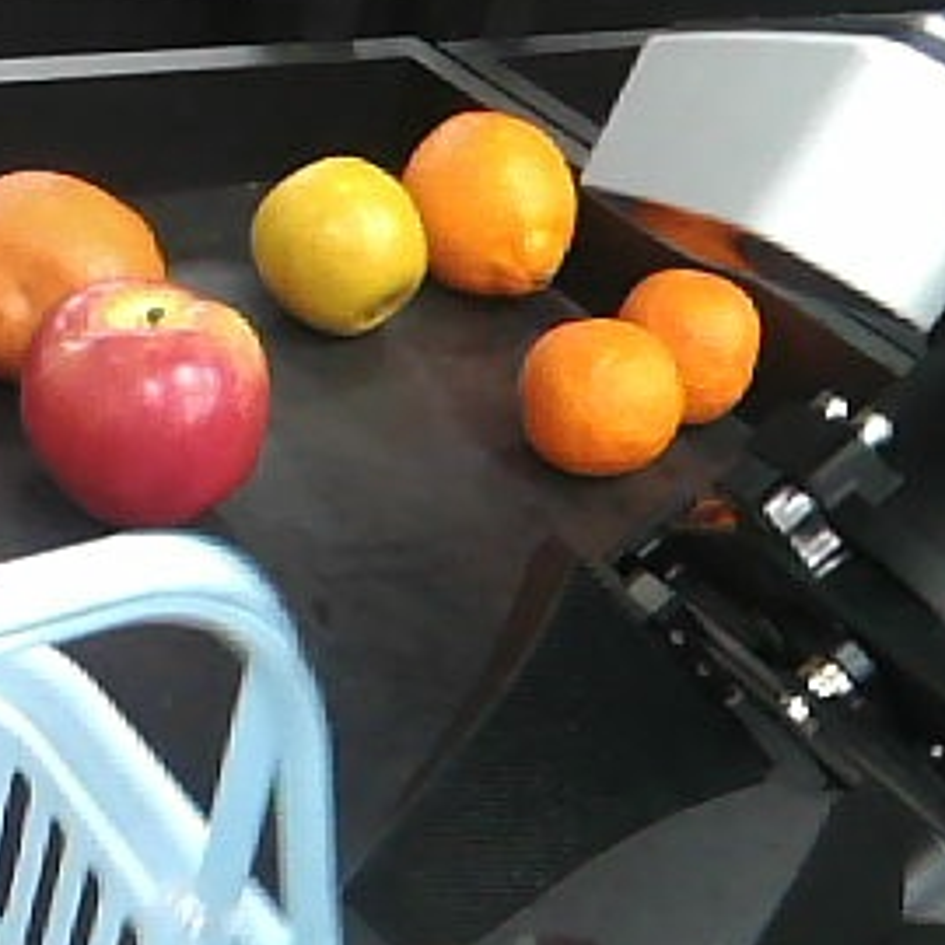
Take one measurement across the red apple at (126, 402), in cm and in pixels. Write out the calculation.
Physical span ≈ 9.0 cm
Edge pixels: (22, 402), (267, 402)
Apparent span = 267 - 22 = 245 px
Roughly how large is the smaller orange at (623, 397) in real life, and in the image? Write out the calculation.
Physical span ≈ 7.0 cm
Edge pixels: (523, 397), (680, 397)
Apparent span = 680 - 523 = 157 px
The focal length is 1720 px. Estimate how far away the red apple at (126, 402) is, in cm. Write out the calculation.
Depth = focal length × physical span / apparent span = 1720 × 9.0 / 245 = 63.2 cm
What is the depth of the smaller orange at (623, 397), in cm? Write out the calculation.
Depth = focal length × physical span / apparent span = 1720 × 7.0 / 157 = 76.7 cm
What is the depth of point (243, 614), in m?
0.268
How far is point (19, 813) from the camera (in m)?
0.395
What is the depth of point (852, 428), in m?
0.234
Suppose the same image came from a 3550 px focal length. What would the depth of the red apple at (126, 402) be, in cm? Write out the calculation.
Depth = focal length × physical span / apparent span = 3550 × 9.0 / 245 = 130.4 cm
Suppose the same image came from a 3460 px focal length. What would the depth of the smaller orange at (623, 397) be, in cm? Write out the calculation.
Depth = focal length × physical span / apparent span = 3460 × 7.0 / 157 = 154.3 cm
